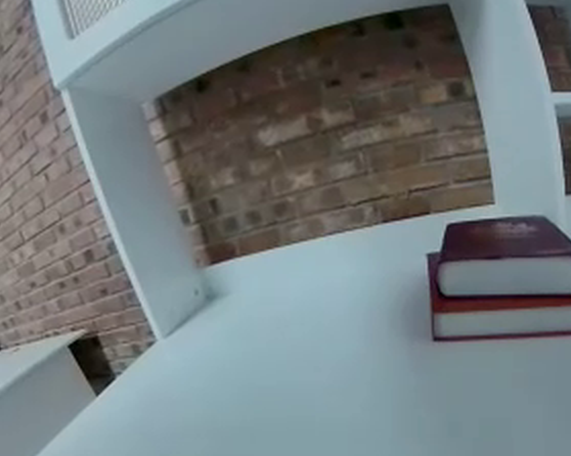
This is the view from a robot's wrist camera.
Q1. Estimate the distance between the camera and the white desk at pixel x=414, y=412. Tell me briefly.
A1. 21.0cm.

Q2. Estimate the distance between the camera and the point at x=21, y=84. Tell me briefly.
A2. 82.6cm.

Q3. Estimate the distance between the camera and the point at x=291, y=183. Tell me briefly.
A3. 74.6cm.

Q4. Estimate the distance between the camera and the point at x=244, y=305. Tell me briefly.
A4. 60.6cm.

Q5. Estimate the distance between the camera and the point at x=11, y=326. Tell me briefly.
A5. 102.8cm.

